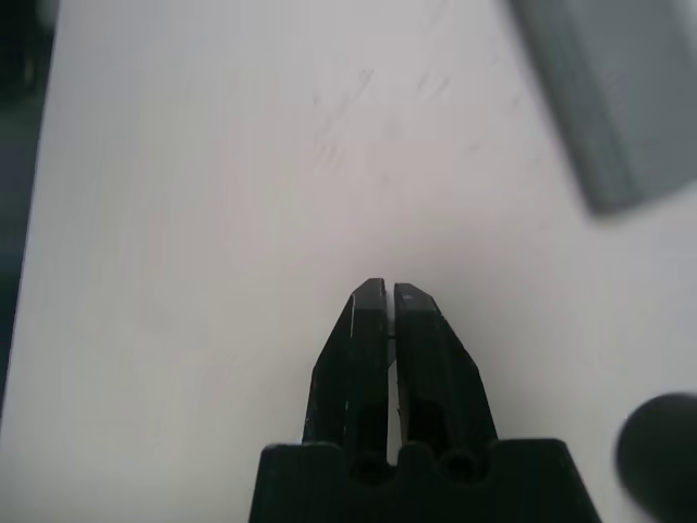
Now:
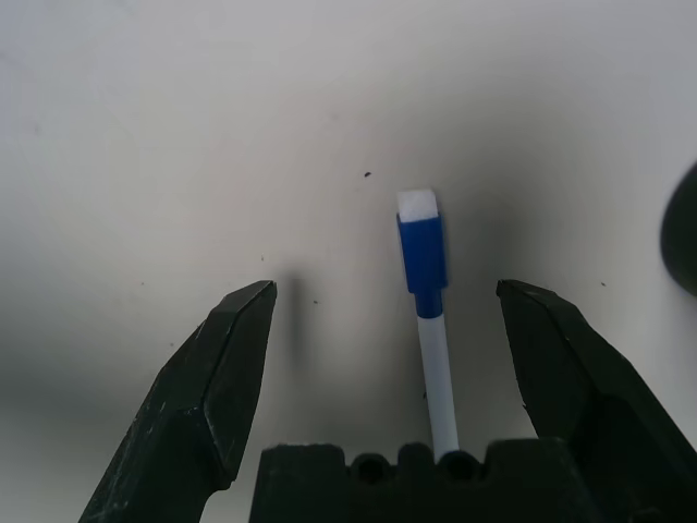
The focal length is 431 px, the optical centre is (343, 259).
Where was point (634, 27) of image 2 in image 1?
[561, 341]
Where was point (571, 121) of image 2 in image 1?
[529, 393]
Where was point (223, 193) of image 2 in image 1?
[294, 430]
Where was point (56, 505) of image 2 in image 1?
out of view
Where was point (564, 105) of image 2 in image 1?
[524, 383]
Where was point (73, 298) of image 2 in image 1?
[162, 504]
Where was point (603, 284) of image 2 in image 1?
hidden
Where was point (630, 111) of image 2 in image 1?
[566, 388]
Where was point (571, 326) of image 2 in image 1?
on the gripper
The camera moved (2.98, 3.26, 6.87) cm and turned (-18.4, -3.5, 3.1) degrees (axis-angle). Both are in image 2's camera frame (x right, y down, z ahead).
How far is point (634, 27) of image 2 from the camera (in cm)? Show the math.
In image 1: (561, 341)
Lens distortion: small
Corrected for the turn = (561, 341) rotated by (18.4, 3.5, -3.1) degrees = (595, 189)
Parallax in y = 189 - 27 = 162 px
Pixels from centre = 189 - 259 = -70 px
Depth = (focal length * move down - pixels from centre * move ahead) / parallax = (431 * 3.26 - (-70) * 6.87) / 162 = (1405.06 - (-480.9)) / 162 = 1885.96 / 162 = 11.6 cm
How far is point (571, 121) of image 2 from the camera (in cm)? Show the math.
In image 1: (529, 393)
Lens distortion: small
Corrected for the turn = (529, 393) rotated by (18.4, 3.5, -3.1) degrees = (556, 242)
Parallax in y = 242 - 121 = 121 px
Pixels from centre = 242 - 259 = -17 px
Depth = (focal length * move down - pixels from centre * move ahead) / parallax = (431 * 3.26 - (-17) * 6.87) / 121 = (1405.06 - (-116.79)) / 121 = 1521.85 / 121 = 12.6 cm
